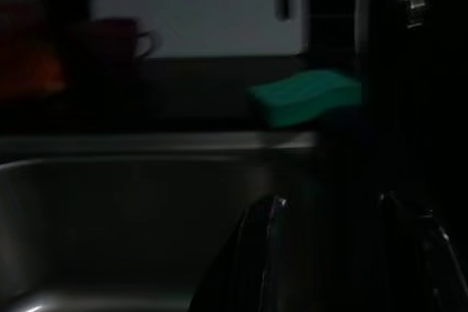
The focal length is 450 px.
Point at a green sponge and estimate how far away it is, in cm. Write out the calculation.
Pixel: (294, 100)
Opposite edges: (264, 108), (356, 81)
Span in the image = √((356 - 264)² + (108 - 81)²) = 96 px
Physical span ≈ 9.9 cm
Depth = focal length · physical span / span in the image = 450 · 9.9 / 96 = 46.4 cm
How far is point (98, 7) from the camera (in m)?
0.613
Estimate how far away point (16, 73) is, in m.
0.508
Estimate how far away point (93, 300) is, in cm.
51.4
